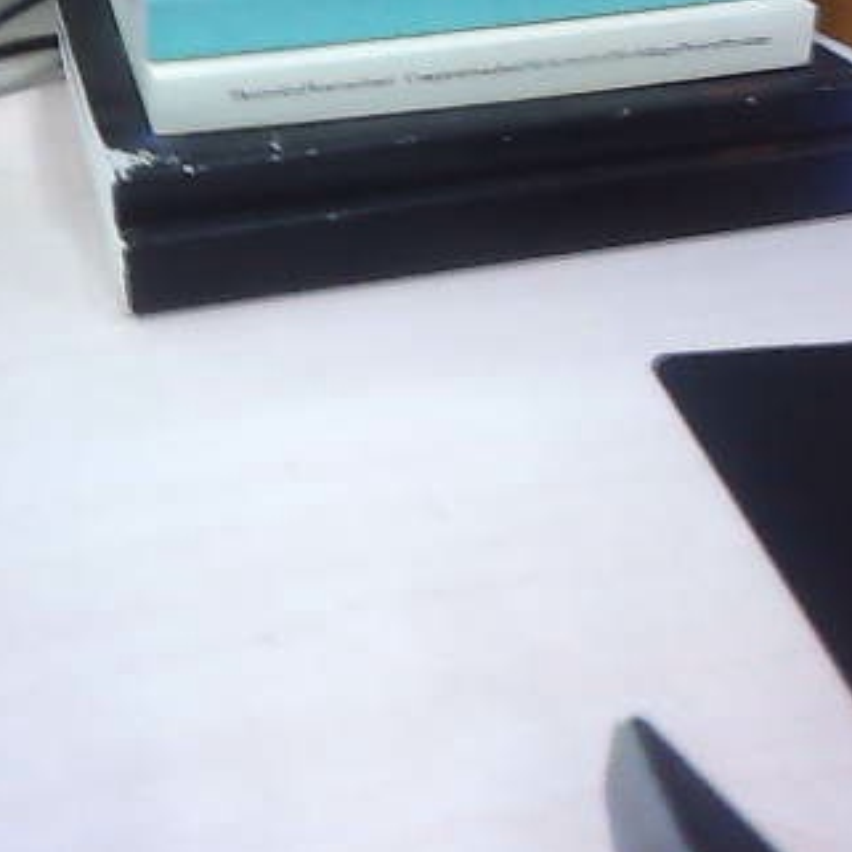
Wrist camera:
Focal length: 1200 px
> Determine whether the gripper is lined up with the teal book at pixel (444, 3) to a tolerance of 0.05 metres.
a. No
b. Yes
a
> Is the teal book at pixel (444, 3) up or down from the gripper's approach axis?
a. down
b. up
a
